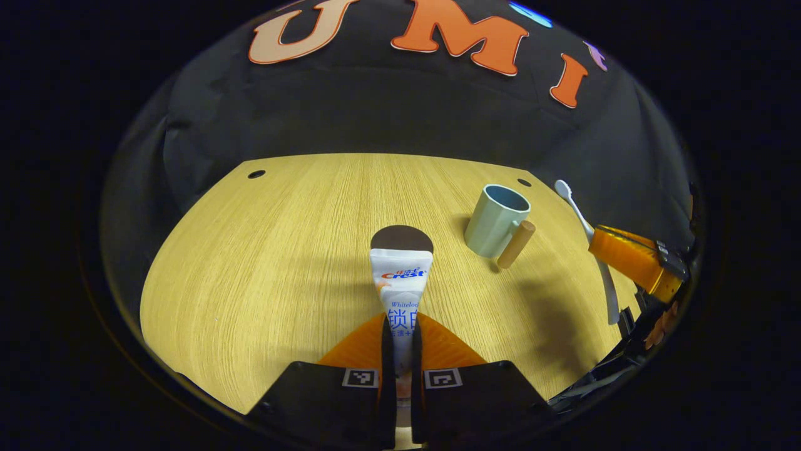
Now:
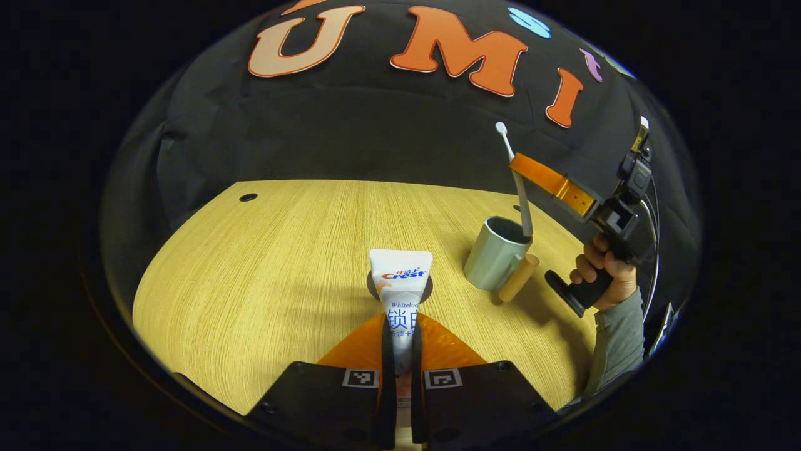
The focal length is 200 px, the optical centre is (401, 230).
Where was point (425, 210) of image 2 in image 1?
[430, 180]
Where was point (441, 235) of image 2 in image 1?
[443, 203]
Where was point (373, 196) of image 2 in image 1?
[378, 167]
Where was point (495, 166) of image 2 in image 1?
[499, 139]
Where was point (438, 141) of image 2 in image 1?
[443, 109]
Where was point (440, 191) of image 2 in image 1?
[446, 161]
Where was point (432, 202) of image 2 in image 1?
[437, 172]
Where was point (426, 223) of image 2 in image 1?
[431, 193]
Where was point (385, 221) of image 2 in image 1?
[387, 191]
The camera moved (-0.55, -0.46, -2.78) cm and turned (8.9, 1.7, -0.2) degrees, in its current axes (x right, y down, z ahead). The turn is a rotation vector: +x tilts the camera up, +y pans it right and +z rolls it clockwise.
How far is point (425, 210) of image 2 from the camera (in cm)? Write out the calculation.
Same point in image 1: (430, 180)
Lens distortion: too large to triangulate
Depth by eye ≈ 53.5 cm
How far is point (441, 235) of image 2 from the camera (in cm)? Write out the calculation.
Same point in image 1: (443, 203)
Lens distortion: small
Corrected for the turn = (443, 203) rotated by (-8.9, -1.7, 0.2) degrees = (437, 234)
Disparity in x = 437 - 441 = -4 px, too small to triangulate
Depth by eye ≈ 43.9 cm
